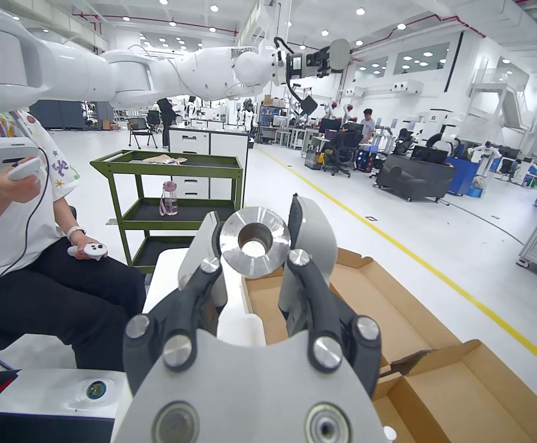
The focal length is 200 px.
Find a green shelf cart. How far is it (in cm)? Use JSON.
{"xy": [148, 254], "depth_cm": 131.5}
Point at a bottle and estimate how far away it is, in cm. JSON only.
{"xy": [168, 200], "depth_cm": 126.4}
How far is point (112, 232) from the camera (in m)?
1.71
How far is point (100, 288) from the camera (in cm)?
64.3
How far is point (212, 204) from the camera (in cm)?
141.7
